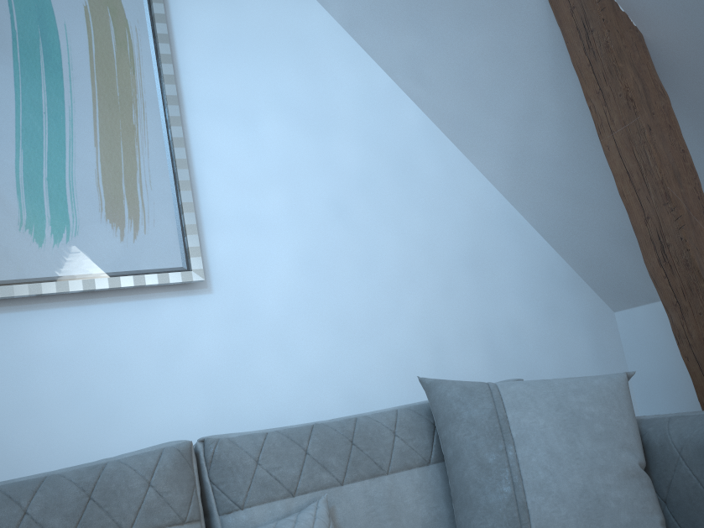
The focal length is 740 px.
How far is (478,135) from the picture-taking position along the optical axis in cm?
282

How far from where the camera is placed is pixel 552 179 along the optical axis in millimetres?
2771

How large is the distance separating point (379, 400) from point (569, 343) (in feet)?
2.94

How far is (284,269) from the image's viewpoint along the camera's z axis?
2.46 m

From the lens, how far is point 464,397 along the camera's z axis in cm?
175

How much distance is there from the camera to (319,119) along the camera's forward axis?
105 inches

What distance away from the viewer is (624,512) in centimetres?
155

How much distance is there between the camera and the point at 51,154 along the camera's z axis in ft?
7.13

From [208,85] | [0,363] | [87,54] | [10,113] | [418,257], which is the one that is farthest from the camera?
[418,257]

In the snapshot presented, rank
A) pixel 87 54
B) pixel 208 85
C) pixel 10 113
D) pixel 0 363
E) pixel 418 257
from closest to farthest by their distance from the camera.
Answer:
1. pixel 0 363
2. pixel 10 113
3. pixel 87 54
4. pixel 208 85
5. pixel 418 257

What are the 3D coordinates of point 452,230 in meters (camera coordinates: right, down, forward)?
(0.38, -0.13, 2.83)

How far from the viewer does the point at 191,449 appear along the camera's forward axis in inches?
63.0

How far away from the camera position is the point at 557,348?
2919 millimetres

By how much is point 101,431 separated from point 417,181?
1.43m

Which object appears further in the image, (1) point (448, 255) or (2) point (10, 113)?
(1) point (448, 255)

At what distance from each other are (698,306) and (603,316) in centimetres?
103

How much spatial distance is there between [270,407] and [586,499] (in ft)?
3.51

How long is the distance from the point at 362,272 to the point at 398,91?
0.76 meters

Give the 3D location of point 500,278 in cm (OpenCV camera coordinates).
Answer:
(57, 6, 288)

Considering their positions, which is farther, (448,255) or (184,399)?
(448,255)

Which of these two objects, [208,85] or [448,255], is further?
[448,255]

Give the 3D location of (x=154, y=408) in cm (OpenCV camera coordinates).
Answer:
(-58, 42, 216)

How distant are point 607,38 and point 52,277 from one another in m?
1.70
